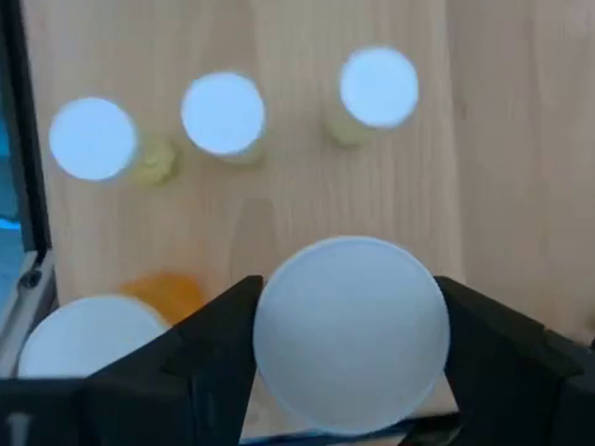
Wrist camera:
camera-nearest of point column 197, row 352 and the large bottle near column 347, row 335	Point column 197, row 352
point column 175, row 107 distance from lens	19 centimetres
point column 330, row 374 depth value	9 centimetres
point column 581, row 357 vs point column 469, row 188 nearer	Point column 581, row 357
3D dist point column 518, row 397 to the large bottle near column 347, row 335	3 centimetres
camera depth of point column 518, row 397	7 centimetres
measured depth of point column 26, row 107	22 centimetres
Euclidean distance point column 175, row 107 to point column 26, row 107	9 centimetres
